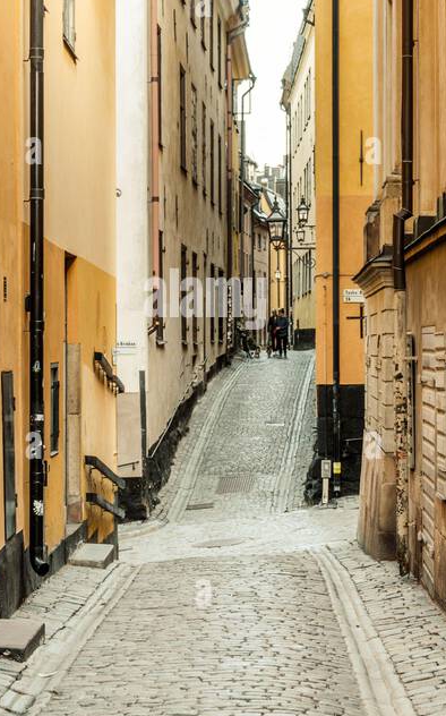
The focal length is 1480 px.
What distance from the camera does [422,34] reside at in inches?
594

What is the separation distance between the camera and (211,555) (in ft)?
55.2

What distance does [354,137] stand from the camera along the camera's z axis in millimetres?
24061

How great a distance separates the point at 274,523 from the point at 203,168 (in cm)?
1435

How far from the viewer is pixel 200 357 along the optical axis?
33497 millimetres

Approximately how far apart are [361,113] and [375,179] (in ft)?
11.9

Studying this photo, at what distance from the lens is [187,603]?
42.7ft

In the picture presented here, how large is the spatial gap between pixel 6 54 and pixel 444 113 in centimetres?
368

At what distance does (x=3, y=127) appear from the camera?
39.5 feet

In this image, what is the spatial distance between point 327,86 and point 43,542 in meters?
13.2

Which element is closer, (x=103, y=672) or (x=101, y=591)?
(x=103, y=672)

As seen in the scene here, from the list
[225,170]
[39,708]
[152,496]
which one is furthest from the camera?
[225,170]

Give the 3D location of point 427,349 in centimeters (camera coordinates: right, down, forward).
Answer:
(187, -8, 1356)

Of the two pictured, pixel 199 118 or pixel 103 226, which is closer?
pixel 103 226

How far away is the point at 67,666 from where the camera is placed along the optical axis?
1032 centimetres

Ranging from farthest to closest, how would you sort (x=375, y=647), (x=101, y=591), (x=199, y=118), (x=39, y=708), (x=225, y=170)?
(x=225, y=170) → (x=199, y=118) → (x=101, y=591) → (x=375, y=647) → (x=39, y=708)

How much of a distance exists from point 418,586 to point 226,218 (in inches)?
1114

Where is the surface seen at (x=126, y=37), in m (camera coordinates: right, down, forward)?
(-1.50, -4.95, 22.82)

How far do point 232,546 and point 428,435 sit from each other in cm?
546

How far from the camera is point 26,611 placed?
39.8 ft

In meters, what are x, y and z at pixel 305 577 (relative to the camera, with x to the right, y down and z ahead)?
(0.83, 2.20, 14.88)

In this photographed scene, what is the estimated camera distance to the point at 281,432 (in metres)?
29.4

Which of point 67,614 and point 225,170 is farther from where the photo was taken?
point 225,170
